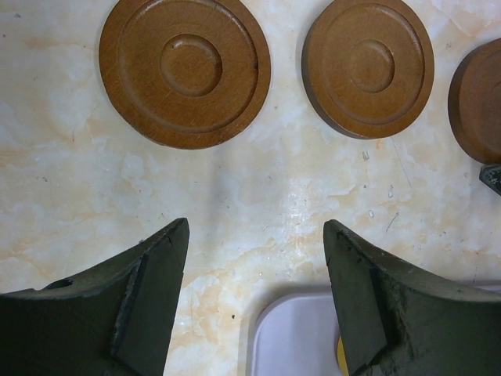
1. How far must the arm move sideways so the gripper is aligned with the lavender rectangular tray near (293,341)?
A) left by 3cm B) right by 3cm
B
